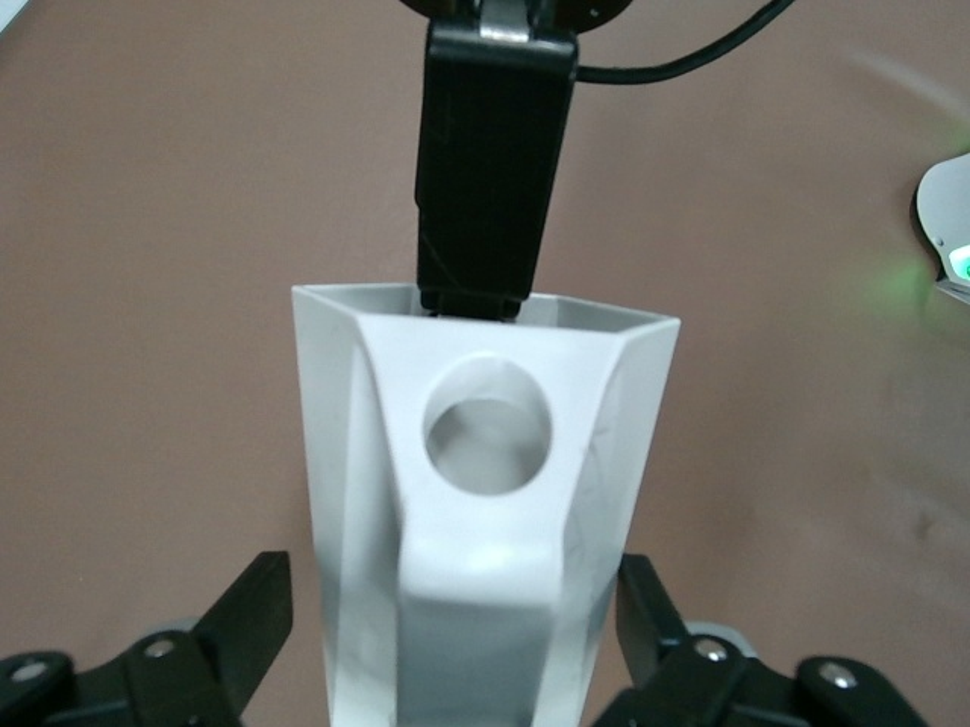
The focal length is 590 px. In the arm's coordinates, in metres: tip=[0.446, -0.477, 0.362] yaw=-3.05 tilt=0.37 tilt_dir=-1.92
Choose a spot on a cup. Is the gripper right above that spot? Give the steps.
Cup: at (476, 517)
Where the gripper would land: (452, 591)
Offset right in the image ≈ -0.002 m
Offset up in the image ≈ 0.020 m
Image right, in the arm's axes = (cos(yaw), sin(yaw)) = (cos(-3.05), sin(-3.05)) = (-0.996, -0.091)
Image up, in the arm's axes = (-sin(yaw), cos(yaw)) = (0.091, -0.996)
Move = offset right × image right + offset up × image up = -0.002 × (-0.996, -0.091) + 0.020 × (0.091, -0.996) = (0.004, -0.020) m
New position = tip + move = (0.446, -0.477) + (0.004, -0.020) = (0.450, -0.497) m
Length of the move = √(0.004² + (-0.020)²) = 0.02040 m
Lined up (within 0.02 m)? 0.02040 ≥ 0.02, so no
